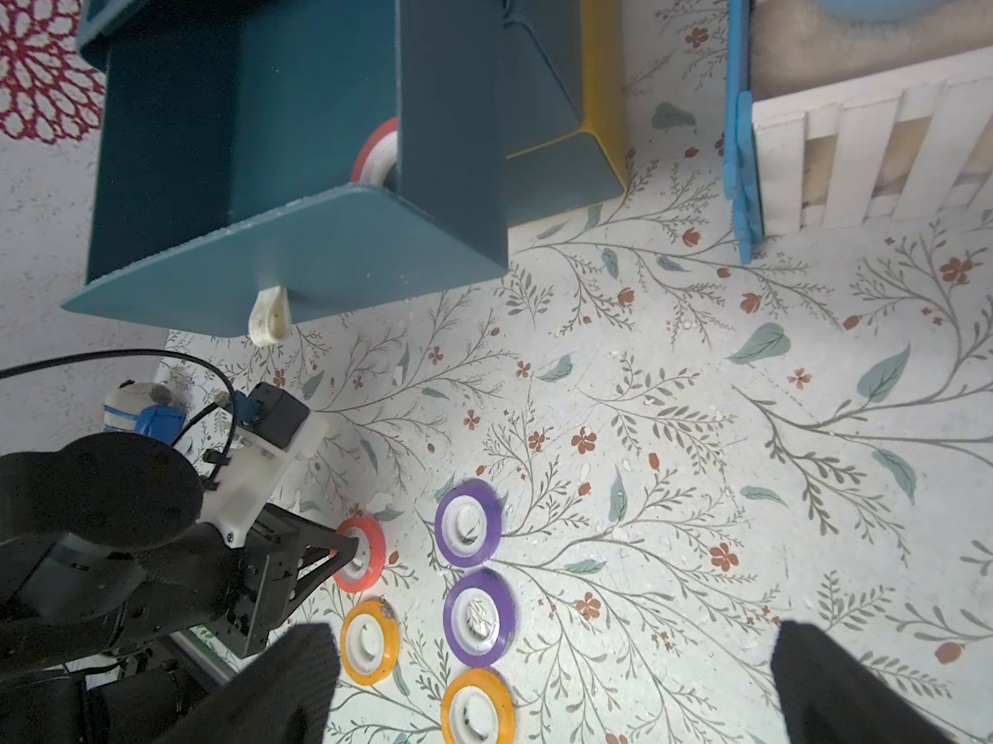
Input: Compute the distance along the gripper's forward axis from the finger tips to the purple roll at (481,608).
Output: about 17.2 centimetres
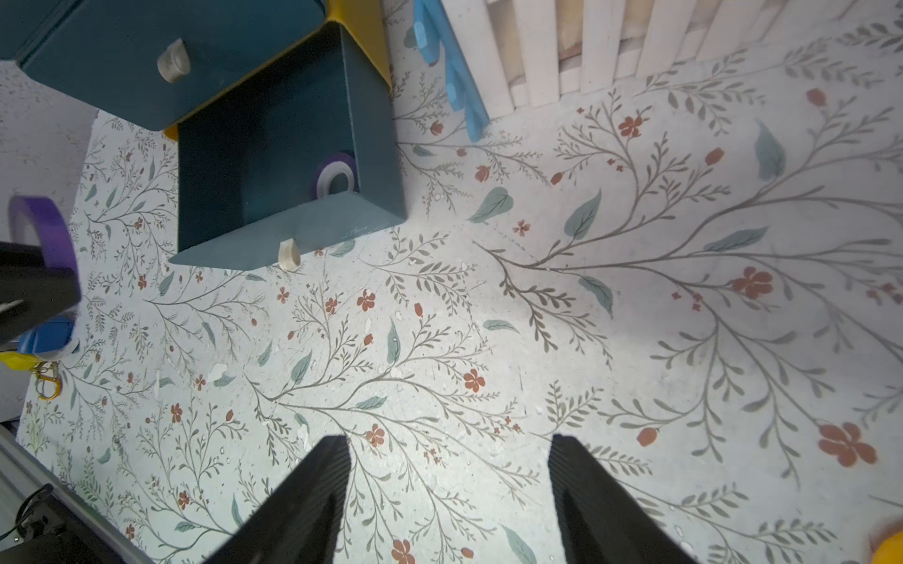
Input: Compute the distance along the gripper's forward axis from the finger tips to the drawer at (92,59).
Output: about 16.9 centimetres
